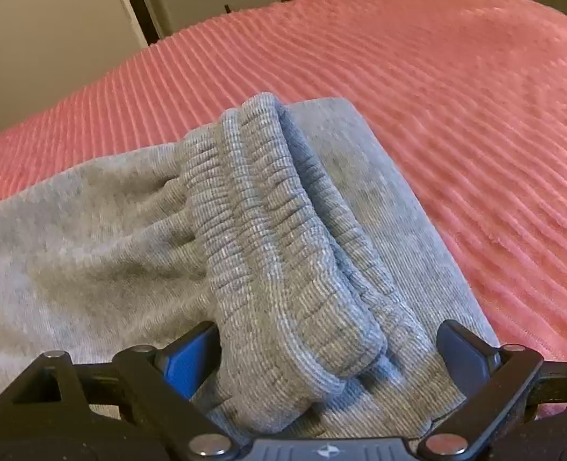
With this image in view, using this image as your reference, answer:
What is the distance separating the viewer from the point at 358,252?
0.131 meters

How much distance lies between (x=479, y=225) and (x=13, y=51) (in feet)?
6.714

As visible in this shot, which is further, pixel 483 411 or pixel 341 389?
pixel 341 389

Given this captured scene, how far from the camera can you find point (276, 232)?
134mm

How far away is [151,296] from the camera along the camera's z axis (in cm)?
15.6

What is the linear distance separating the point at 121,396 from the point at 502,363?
93 mm

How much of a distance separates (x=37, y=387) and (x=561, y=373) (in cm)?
12.2

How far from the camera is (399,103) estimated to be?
28.7cm

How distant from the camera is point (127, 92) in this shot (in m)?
0.475

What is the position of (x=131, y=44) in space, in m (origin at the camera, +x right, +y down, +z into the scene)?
(-0.709, -0.830, 1.575)

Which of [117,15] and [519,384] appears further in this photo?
[117,15]

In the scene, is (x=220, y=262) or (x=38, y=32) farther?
(x=38, y=32)

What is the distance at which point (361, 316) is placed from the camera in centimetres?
11.3

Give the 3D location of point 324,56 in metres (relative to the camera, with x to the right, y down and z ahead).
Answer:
(0.039, -0.180, 0.385)

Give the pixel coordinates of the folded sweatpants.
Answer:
[71,256]

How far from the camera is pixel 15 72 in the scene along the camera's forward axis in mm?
1488

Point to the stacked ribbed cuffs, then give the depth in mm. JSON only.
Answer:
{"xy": [291, 256], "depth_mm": 128}

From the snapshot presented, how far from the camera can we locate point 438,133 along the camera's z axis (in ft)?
0.821

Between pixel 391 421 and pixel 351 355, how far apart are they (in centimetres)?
2.9
